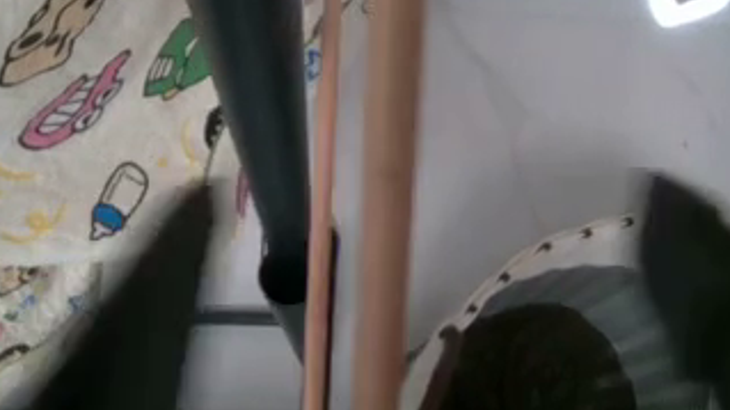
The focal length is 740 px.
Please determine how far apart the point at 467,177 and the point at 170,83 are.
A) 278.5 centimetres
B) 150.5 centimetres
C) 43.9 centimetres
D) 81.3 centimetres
D) 81.3 centimetres
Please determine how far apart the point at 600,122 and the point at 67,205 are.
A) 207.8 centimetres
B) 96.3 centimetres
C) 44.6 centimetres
B) 96.3 centimetres
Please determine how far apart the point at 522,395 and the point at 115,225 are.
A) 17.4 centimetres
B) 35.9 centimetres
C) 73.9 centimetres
C) 73.9 centimetres
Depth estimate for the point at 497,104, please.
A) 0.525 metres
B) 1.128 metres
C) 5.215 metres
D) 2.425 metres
B) 1.128 metres
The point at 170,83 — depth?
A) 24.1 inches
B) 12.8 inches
B) 12.8 inches
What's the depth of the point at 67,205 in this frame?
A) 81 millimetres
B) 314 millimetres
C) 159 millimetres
B) 314 millimetres
